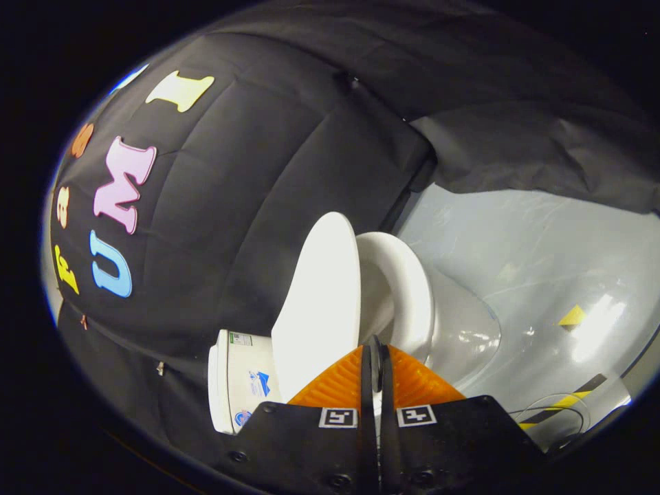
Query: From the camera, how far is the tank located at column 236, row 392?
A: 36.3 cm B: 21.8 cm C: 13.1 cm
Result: A
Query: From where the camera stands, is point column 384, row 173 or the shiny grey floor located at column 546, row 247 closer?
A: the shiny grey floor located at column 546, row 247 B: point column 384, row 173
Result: A
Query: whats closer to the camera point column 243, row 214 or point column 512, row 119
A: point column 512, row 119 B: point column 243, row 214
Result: A
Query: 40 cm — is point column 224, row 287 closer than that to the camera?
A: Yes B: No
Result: B
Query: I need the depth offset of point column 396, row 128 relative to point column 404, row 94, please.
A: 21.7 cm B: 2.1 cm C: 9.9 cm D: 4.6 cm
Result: A
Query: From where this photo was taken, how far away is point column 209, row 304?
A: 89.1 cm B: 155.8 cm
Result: A
